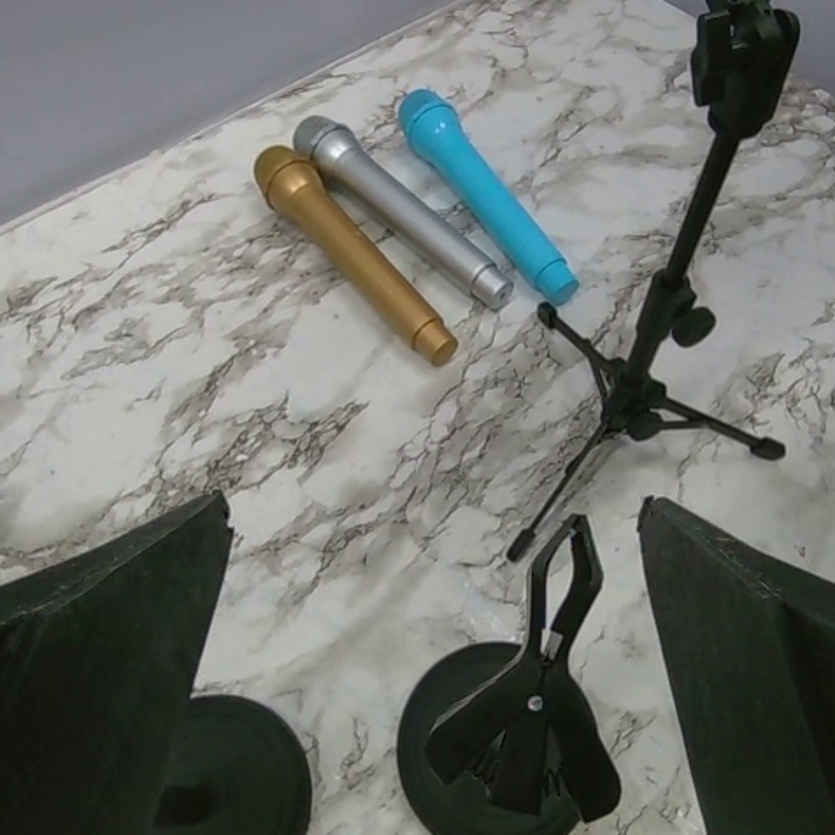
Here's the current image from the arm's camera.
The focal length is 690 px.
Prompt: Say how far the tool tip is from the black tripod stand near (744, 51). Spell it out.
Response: Nineteen centimetres.

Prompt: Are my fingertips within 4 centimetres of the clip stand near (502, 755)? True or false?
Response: False.

